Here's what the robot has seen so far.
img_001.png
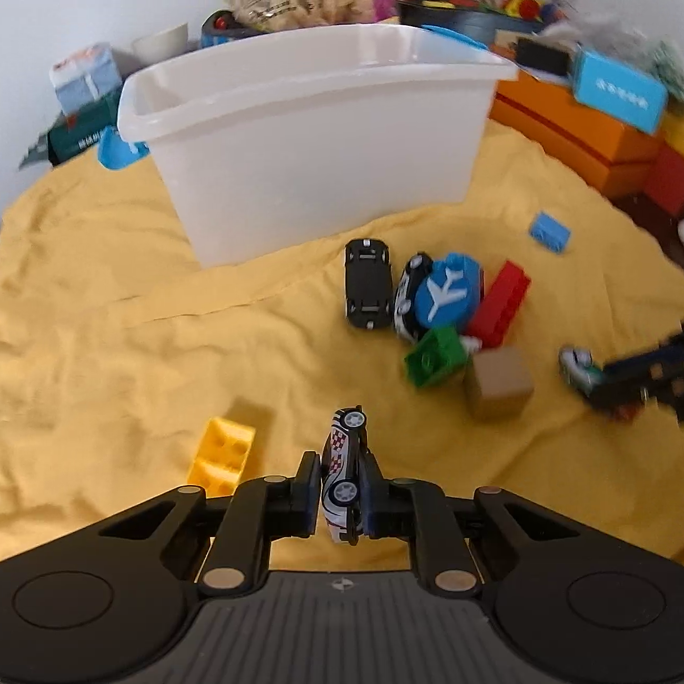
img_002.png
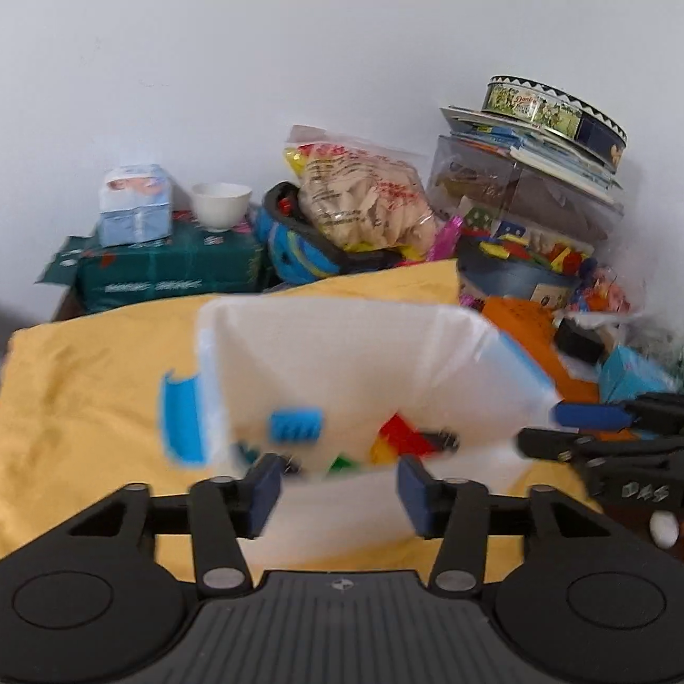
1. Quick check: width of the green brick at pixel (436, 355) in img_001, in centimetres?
~2.5 cm
